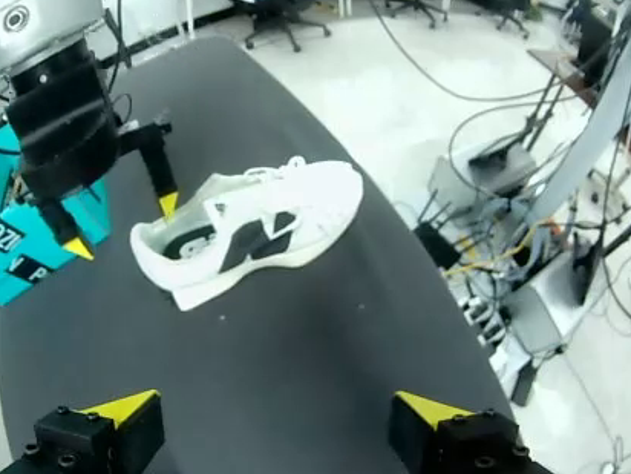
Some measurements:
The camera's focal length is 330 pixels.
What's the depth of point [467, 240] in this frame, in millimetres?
I'd say 1130 mm.

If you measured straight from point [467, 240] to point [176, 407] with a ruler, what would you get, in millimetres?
About 1117 mm.

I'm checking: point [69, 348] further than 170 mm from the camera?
yes

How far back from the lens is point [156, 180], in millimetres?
It's about 255 mm away.

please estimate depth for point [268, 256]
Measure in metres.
Roughly 0.374 m from the viewpoint.

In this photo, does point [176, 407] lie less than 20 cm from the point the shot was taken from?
no

